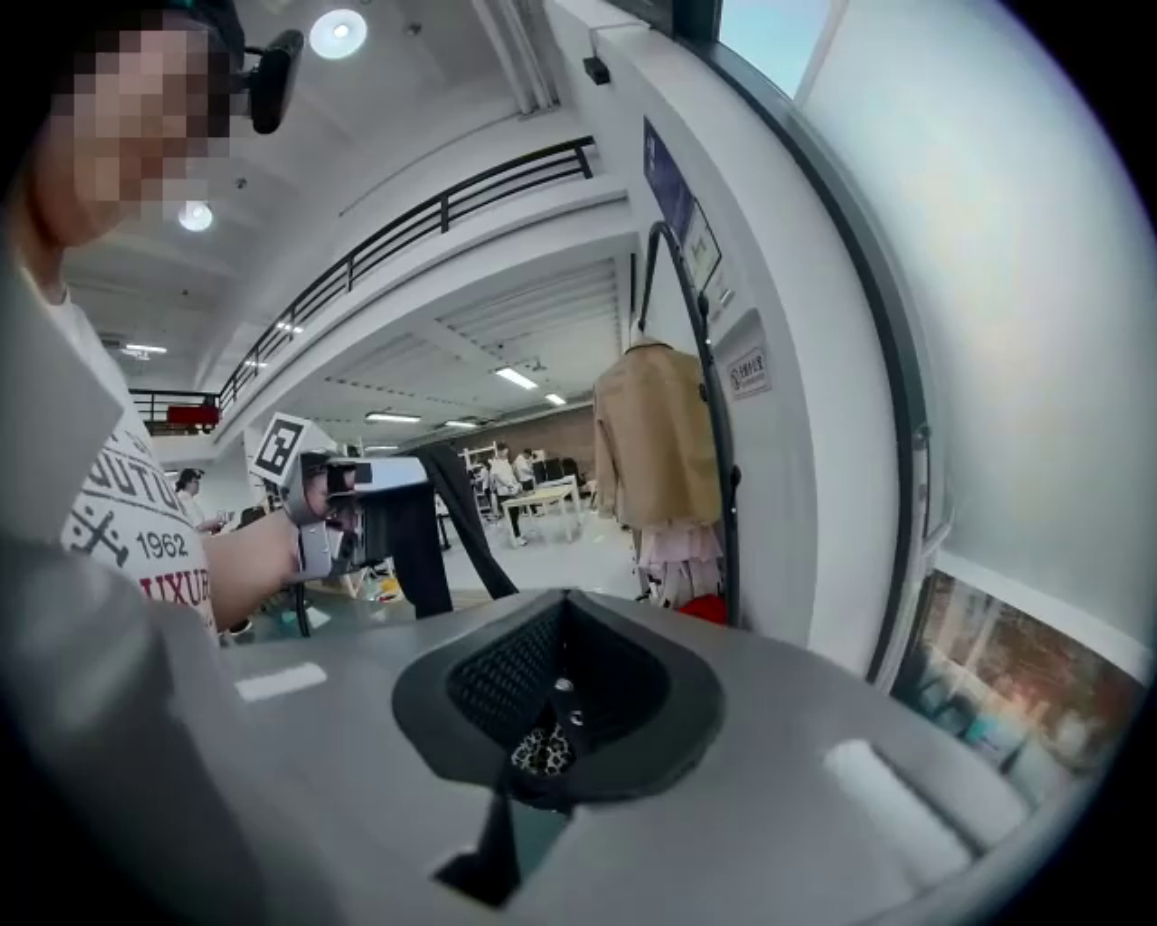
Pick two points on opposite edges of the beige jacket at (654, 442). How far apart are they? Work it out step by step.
Real span ~ 73.2 cm
Edge pixels: (646, 345), (661, 525)
Apparent span = sqrt((661 - 646)**2 + (525 - 345)**2) = 181 px
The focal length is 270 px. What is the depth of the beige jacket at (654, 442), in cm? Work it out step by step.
Distance = focal length * real span / apparent span = 270 * 73.2 / 181 = 109.2 cm
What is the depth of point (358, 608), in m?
2.22
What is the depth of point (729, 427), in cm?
95.3
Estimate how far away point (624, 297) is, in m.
2.61
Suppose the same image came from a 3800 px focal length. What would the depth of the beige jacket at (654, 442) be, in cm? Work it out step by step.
Distance = focal length * real span / apparent span = 3800 * 73.2 / 181 = 1536.8 cm
